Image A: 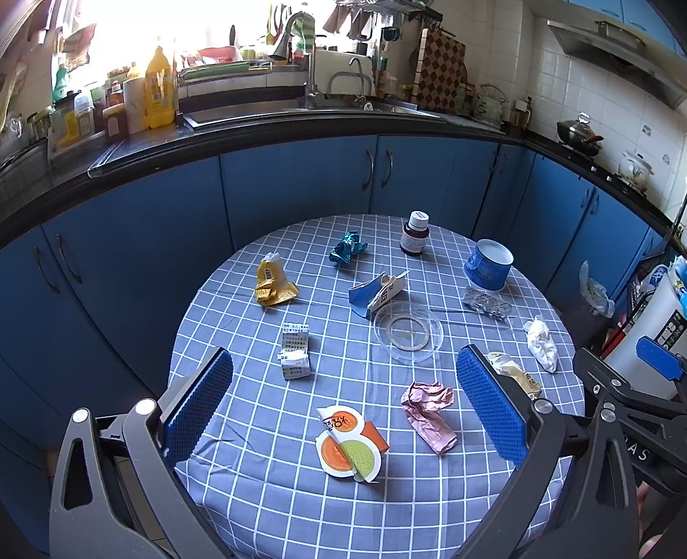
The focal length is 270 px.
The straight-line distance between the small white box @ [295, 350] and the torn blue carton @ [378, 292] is 13.6 cm.
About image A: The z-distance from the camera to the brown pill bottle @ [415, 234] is 43.1 cm.
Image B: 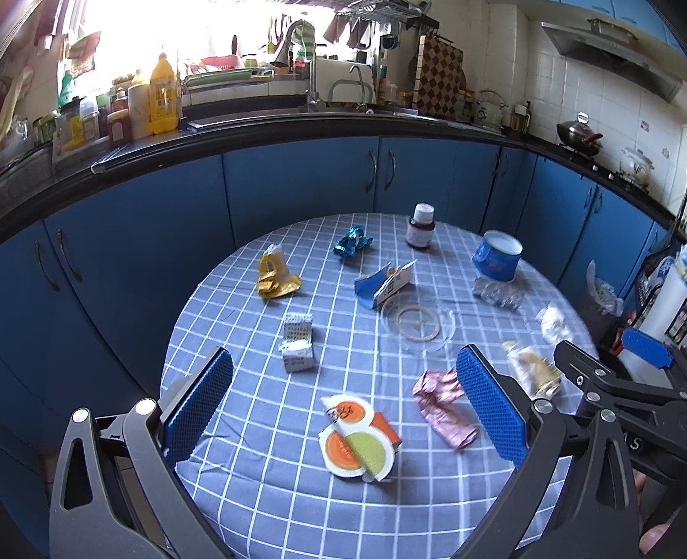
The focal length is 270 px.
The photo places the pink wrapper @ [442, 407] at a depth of 22.0 cm.
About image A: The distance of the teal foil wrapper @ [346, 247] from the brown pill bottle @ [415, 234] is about 11.8 cm.
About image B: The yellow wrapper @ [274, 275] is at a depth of 34.8 cm.
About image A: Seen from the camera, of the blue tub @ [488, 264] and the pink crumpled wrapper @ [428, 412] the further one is the blue tub.
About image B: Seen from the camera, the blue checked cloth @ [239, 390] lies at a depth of 23.2 cm.
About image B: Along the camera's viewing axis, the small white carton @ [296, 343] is 26.6 cm out.
